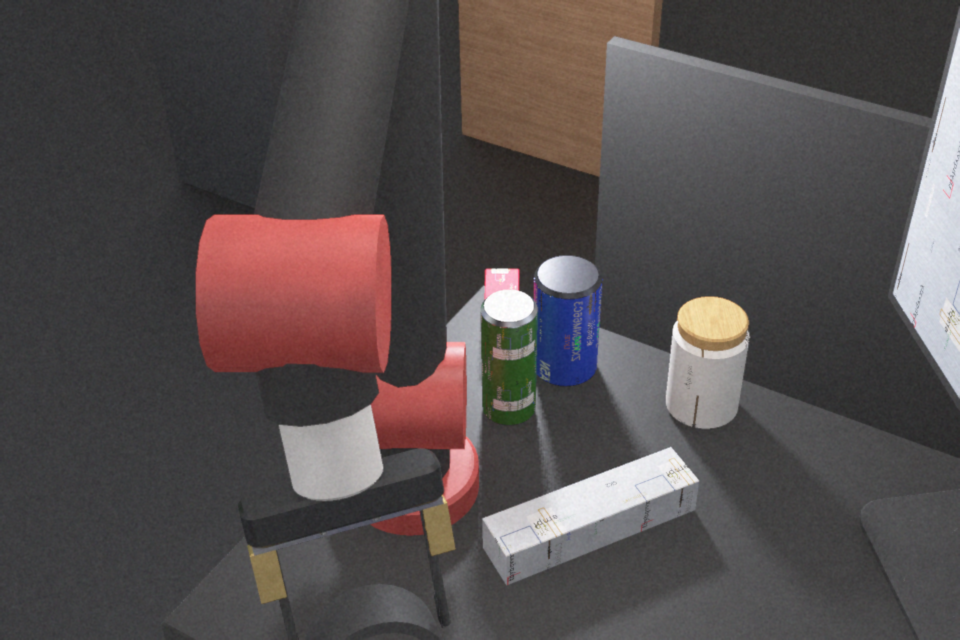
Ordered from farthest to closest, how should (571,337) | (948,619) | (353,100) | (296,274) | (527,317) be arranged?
(571,337), (527,317), (948,619), (353,100), (296,274)

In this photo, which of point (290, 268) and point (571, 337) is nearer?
point (290, 268)

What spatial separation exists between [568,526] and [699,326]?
229 mm

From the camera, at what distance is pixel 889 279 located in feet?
4.921

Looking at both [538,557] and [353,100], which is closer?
[353,100]

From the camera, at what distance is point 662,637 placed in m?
1.050

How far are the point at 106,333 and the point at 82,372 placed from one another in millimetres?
113

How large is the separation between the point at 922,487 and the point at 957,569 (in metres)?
0.104

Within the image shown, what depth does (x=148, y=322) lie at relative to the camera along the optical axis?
97.40 inches

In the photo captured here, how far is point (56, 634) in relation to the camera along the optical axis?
1.915 m

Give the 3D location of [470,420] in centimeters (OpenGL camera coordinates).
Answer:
(-0.9, -9.9, -124.9)

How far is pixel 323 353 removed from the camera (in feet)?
2.360

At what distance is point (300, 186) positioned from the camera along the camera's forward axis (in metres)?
0.739

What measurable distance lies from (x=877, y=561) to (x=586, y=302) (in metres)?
0.351

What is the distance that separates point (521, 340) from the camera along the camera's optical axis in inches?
46.03

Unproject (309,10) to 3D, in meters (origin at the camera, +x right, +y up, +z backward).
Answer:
(-0.108, 0.195, -0.800)

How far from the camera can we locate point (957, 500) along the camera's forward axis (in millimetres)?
1147
